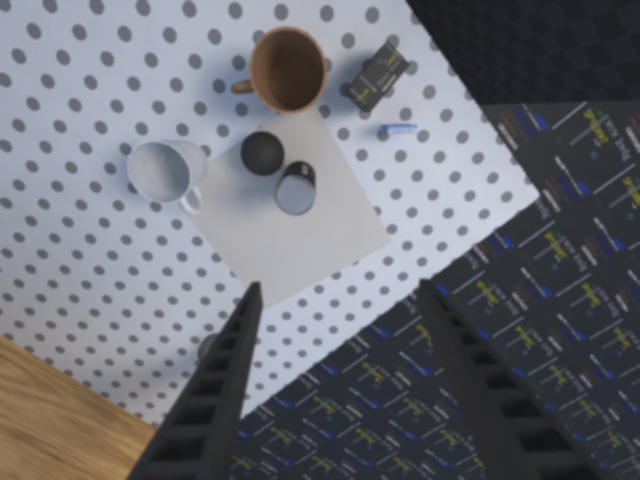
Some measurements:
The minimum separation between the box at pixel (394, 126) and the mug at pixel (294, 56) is 0.10 meters.
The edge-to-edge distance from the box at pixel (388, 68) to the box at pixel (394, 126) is 0.03 meters.
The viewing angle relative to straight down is 22°.
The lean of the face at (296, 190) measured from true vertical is 90°.
